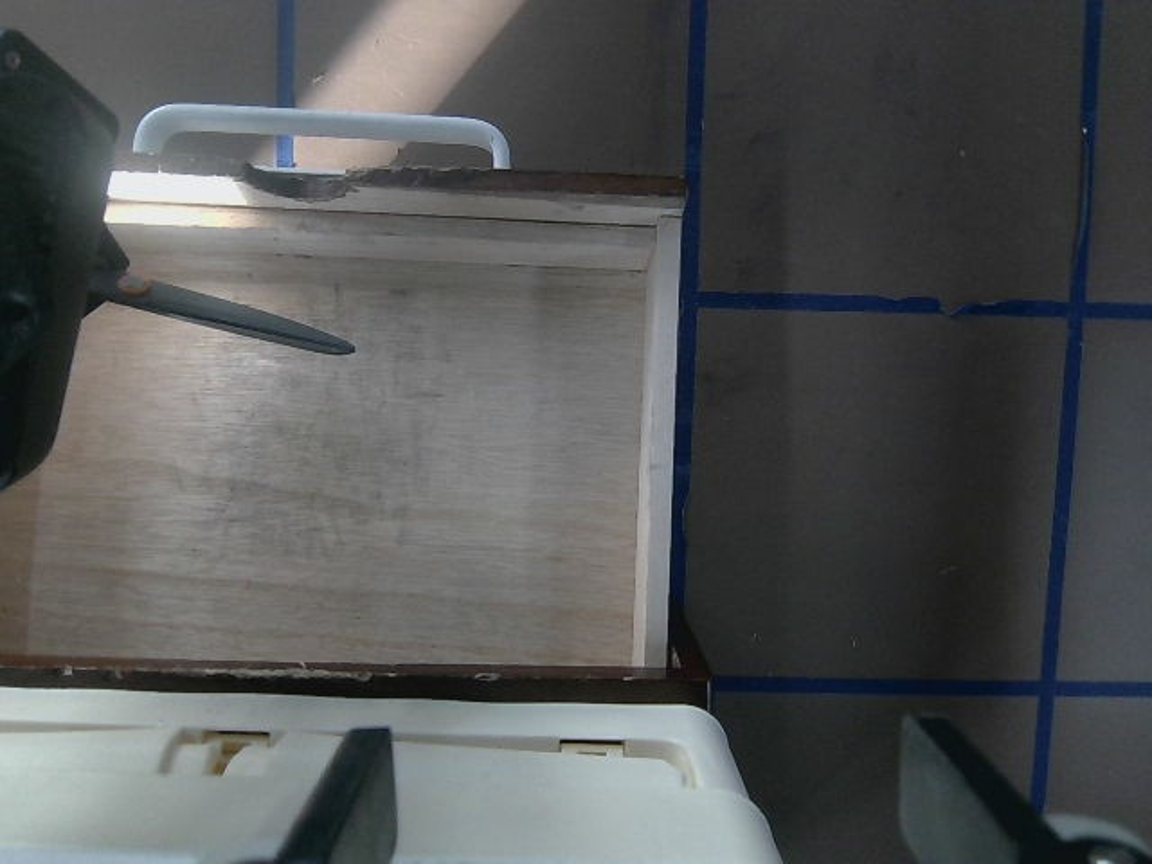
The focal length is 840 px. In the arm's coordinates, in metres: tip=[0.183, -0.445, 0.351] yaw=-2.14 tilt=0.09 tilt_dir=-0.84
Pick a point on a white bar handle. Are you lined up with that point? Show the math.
White bar handle: at (166, 121)
Going straight down, the gripper lands at: (598, 548)
Offset right in the picture: about -0.186 m
Offset up in the picture: about 0.194 m
Picture right, in the arm's axes = (cos(yaw), sin(yaw)) = (cos(-2.14), sin(-2.14)) = (-0.539, -0.842)
Picture up, in the arm's axes = (-sin(yaw), cos(yaw)) = (0.842, -0.539)
Move = offset right * picture right + offset up * picture up = -0.186 * (-0.539, -0.842) + 0.194 * (0.842, -0.539) = (0.264, 0.052) m
New position = tip + move = (0.183, -0.445) + (0.264, 0.052) = (0.447, -0.393) m
Length of the move = sqrt(0.264^2 + 0.052^2) = 0.269 m
Lined up (within 0.02 m)? 0.269 >= 0.02, so no
